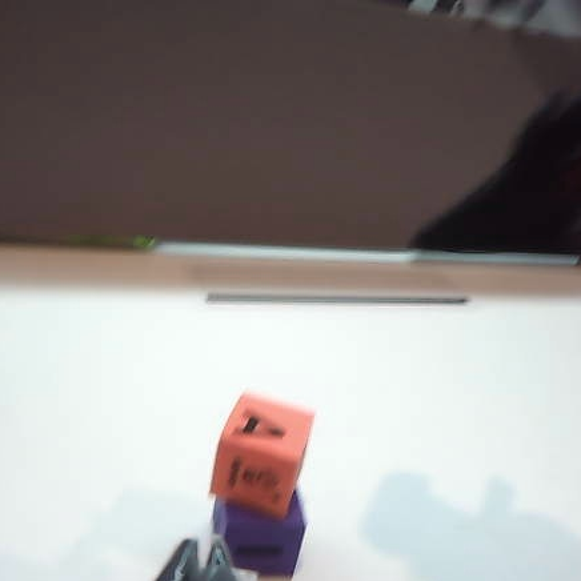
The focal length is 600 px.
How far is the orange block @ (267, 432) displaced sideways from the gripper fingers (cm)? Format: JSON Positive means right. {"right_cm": 1.0}
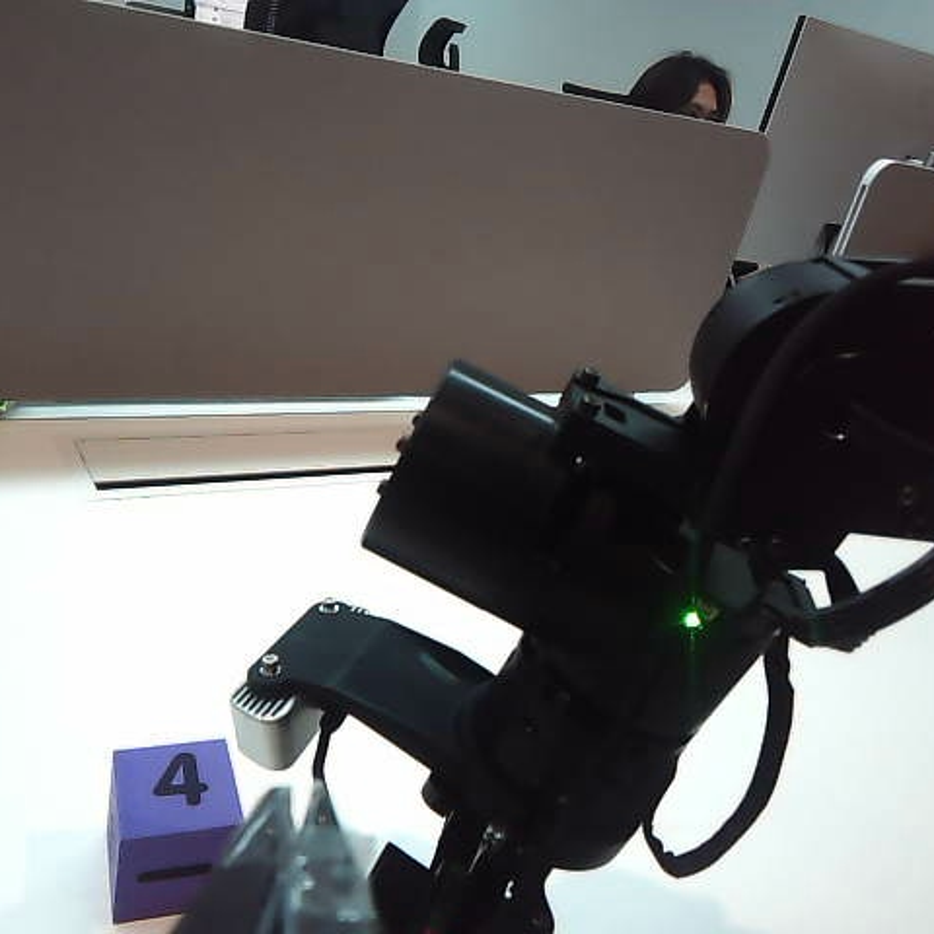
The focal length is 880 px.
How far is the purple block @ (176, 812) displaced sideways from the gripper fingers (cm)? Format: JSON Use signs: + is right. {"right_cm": -8.0}
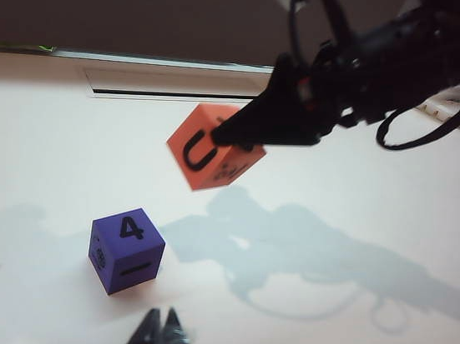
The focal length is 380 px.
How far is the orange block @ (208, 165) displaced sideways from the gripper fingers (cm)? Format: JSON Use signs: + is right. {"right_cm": 1.4}
